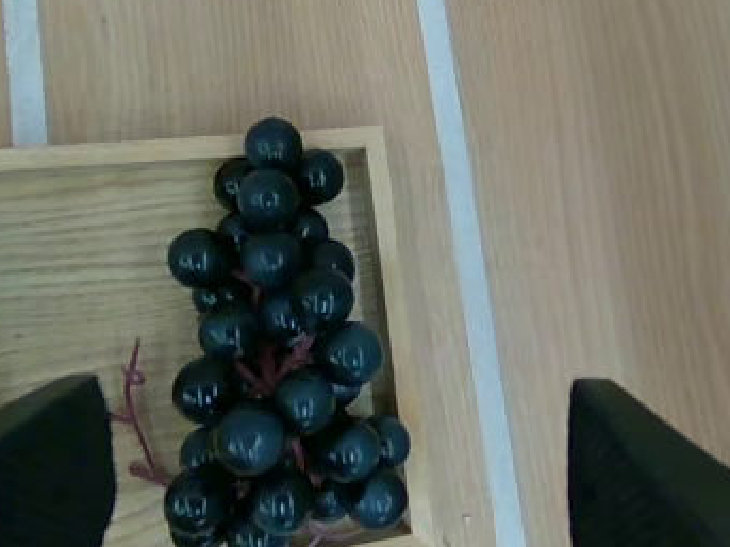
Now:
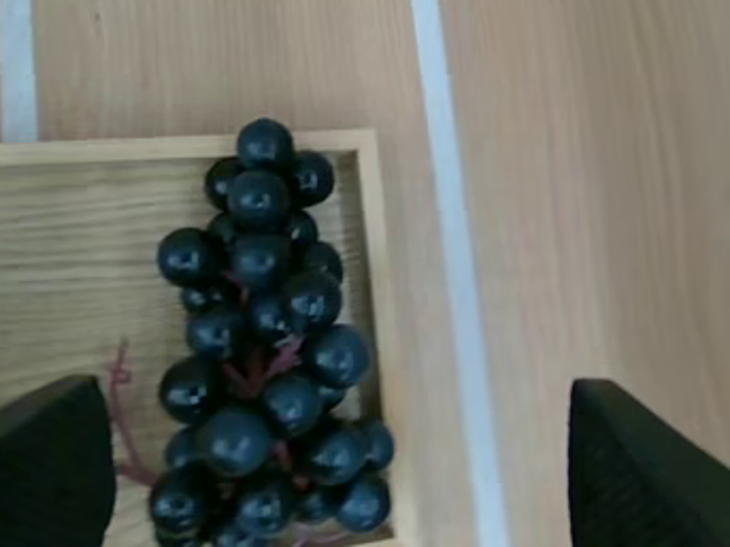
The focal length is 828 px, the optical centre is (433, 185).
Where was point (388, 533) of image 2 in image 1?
[404, 529]
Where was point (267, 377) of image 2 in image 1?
[279, 376]
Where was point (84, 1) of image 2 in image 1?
[90, 4]
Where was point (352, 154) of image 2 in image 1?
[360, 151]
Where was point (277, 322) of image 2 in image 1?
[289, 321]
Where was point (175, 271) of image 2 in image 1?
[186, 272]
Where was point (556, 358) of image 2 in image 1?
[569, 353]
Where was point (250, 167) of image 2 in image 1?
[258, 166]
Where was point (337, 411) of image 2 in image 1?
[351, 409]
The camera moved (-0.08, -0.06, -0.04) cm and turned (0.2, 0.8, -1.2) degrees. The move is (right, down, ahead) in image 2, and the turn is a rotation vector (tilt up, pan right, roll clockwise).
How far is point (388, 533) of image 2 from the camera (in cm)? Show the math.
Same point in image 1: (404, 529)
Lens distortion: small
Without the rotation = (404, 529) rotated by (-0.2, -0.8, 1.2) degrees = (385, 532)
Shift in x = 385 - 388 = -3 px, too small to triangulate
Estimated depth ≈ 30.1 cm
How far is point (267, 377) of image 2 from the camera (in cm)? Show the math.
Same point in image 1: (279, 376)
Lens distortion: small
Without the rotation = (279, 376) rotated by (-0.2, -0.8, 1.2) degrees = (263, 376)
Shift in x = 263 - 267 = -4 px, too small to triangulate
Estimated depth ≈ 27.4 cm
